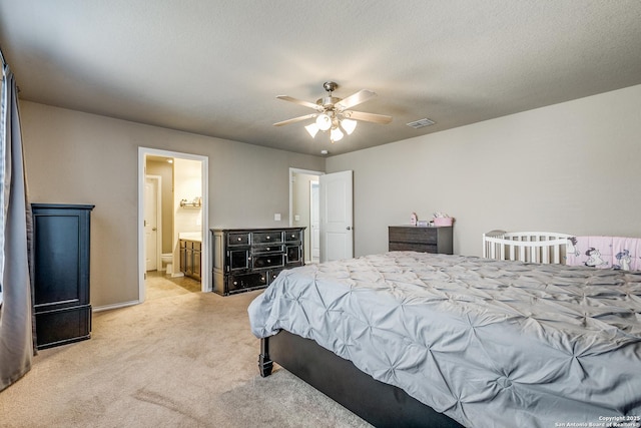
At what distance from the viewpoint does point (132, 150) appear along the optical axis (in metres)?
4.02

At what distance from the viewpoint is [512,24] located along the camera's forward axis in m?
2.02

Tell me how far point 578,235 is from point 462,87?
6.84ft

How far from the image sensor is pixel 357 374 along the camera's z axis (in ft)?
5.28

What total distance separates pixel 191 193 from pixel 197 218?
532 mm

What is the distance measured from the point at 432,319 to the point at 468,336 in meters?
0.16

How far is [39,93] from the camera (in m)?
3.11

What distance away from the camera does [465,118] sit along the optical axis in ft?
12.8

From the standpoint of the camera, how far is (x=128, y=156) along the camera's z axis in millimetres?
3988

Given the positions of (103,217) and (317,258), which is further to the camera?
(317,258)

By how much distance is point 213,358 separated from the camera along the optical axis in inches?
97.1

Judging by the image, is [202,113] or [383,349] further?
[202,113]

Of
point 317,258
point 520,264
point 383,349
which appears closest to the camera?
point 383,349

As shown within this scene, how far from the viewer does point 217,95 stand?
315cm

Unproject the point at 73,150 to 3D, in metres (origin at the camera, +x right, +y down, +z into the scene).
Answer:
(-2.97, -0.76, 3.60)

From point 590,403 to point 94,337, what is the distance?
3.68 meters

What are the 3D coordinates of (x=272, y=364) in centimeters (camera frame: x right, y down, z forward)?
(-35, 112, 223)

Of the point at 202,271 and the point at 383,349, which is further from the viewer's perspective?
the point at 202,271

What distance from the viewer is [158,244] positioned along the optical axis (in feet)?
21.0

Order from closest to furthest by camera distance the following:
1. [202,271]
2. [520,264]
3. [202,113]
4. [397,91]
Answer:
[520,264]
[397,91]
[202,113]
[202,271]

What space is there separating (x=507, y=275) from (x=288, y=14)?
2.24 metres

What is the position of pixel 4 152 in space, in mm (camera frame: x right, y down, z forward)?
(-2316, -448, 2189)

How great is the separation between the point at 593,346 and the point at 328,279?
4.07 feet
